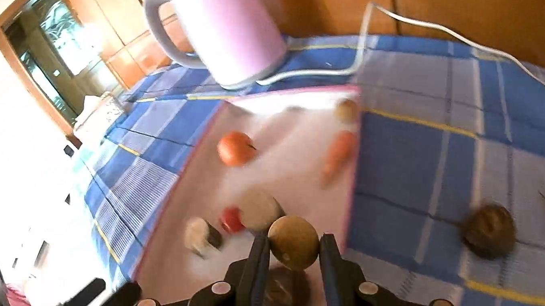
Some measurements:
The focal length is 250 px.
**In photo terms, if a rope tied to the blue checked cloth near (x=459, y=131) is pulled rightwards, does the blue checked cloth near (x=459, y=131) move away from the centre or toward the centre?**
away from the centre

**If you counted objects on each side of the photo's vertical midline, which side's count, right or left, would leave out the blue checked cloth near (x=459, y=131)?**
left

